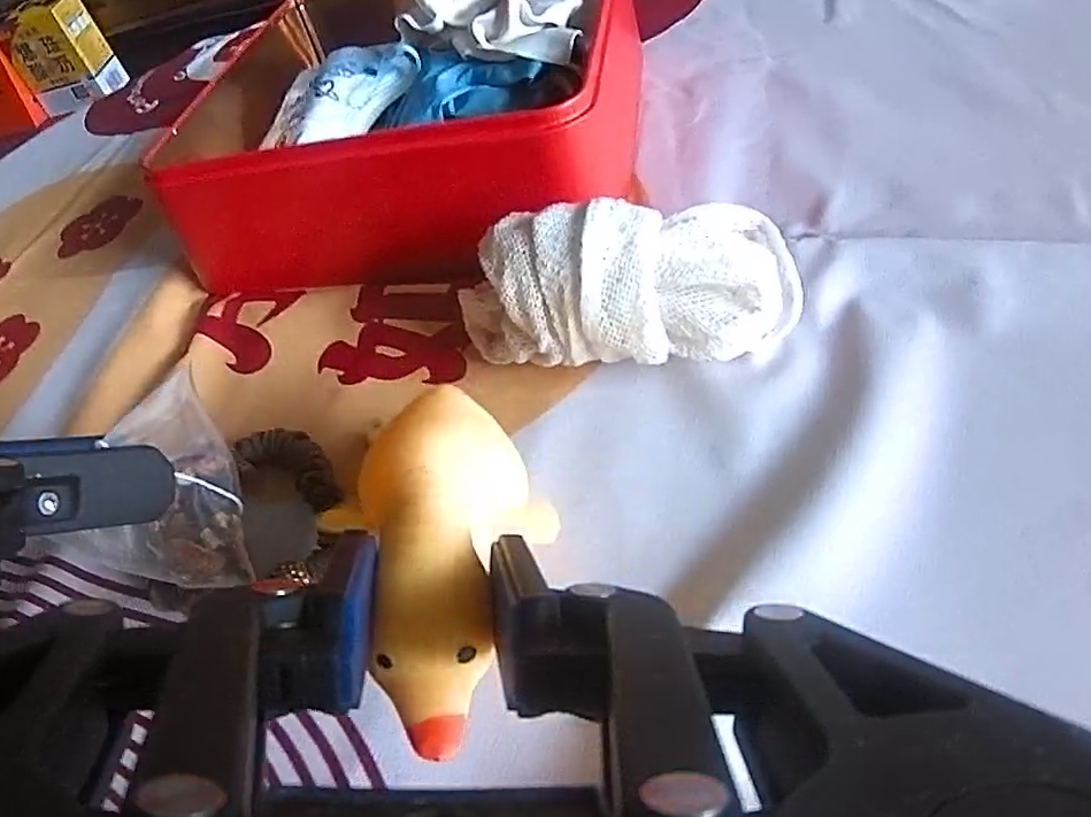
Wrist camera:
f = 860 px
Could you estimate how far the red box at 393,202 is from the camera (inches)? 11in
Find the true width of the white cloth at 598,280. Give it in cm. 4cm
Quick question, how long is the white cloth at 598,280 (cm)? 9cm
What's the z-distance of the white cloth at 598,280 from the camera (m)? 0.23m
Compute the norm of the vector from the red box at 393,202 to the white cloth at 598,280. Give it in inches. 4in
